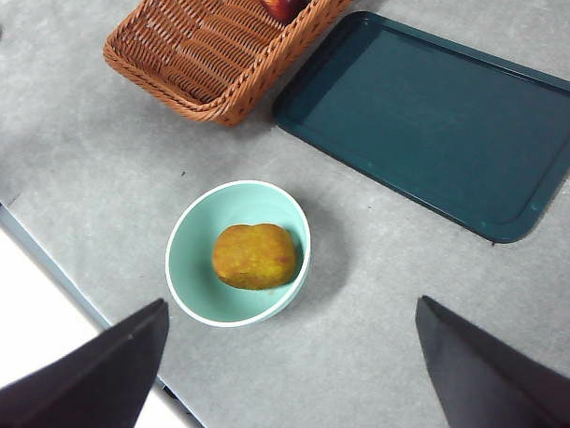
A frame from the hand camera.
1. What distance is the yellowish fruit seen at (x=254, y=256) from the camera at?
It's roughly 33.5 cm from the lens.
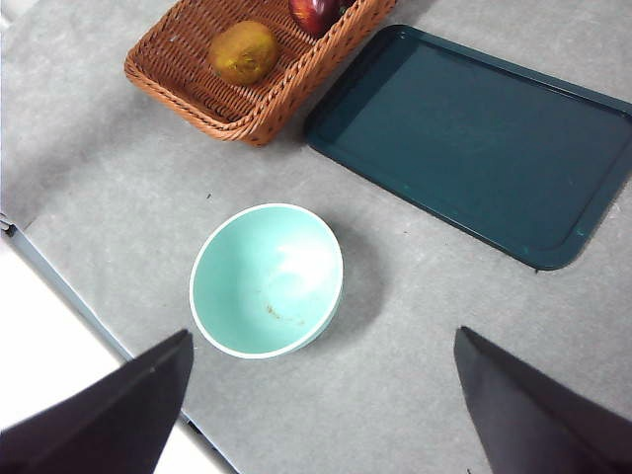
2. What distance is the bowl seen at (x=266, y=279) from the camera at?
It's roughly 39.0 cm from the lens.
